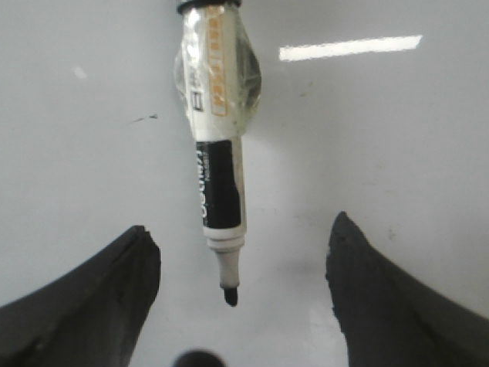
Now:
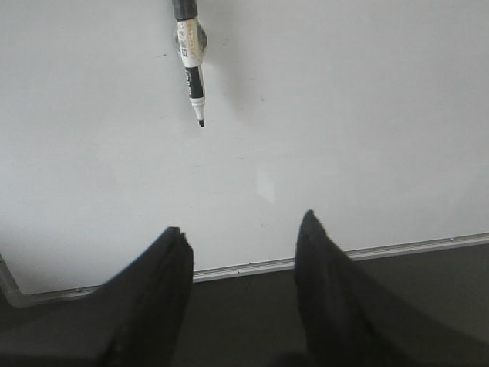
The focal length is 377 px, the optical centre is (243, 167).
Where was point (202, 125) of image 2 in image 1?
[232, 302]
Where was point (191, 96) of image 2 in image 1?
[208, 221]
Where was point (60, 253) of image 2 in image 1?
out of view
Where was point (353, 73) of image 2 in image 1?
out of view
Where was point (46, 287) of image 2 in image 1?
out of view
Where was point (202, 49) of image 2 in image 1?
[247, 98]
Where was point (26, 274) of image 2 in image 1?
out of view
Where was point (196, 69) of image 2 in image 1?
[226, 148]
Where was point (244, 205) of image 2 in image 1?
out of view
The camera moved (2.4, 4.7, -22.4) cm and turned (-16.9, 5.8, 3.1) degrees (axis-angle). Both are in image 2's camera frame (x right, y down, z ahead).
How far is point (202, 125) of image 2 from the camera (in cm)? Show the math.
In image 1: (232, 302)
Lens distortion: small
With the camera's turn undone = (232, 302) rotated by (16.9, -5.8, -3.1) degrees = (199, 187)
Disparity in y = 187 − 125 = 62 px
Pixels from centre = 187 − 167 = 20 px
Depth = (focal length × move down − pixels from centre × move ahead) ÷ disparity = (377 × 4.7 − 20 × (-22.4)) ÷ 62 = (1771.9 − (-448)) ÷ 62 = 2219.9 ÷ 62 = 35.8 cm
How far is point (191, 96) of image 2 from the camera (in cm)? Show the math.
In image 1: (208, 221)
Lens distortion: small
With the camera's turn undone = (208, 221) rotated by (16.9, -5.8, -3.1) degrees = (169, 112)
Disparity in x = 169 − 191 = -22 px
Pixels from centre = 169 − 243 = -74 px
Depth = (focal length × move right − pixels from centre × move ahead) ÷ disparity = (377 × 2.4 − (-74) × (-22.4)) ÷ (-22) = (904.8 − 1657.6) ÷ (-22) = -752.8 ÷ (-22) = 34.2 cm
